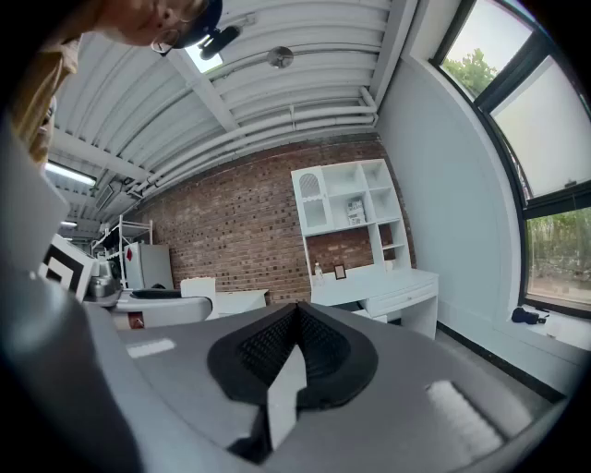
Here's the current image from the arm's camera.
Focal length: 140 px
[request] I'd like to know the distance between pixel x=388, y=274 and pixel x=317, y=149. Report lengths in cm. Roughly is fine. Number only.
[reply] 165
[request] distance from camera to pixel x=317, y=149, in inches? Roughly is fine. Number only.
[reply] 64
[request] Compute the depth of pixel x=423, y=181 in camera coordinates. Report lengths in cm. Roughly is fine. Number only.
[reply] 104
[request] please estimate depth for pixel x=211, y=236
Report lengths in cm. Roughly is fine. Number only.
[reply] 168
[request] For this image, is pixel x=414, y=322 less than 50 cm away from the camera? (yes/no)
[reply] no
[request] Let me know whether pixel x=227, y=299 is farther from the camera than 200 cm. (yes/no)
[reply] no
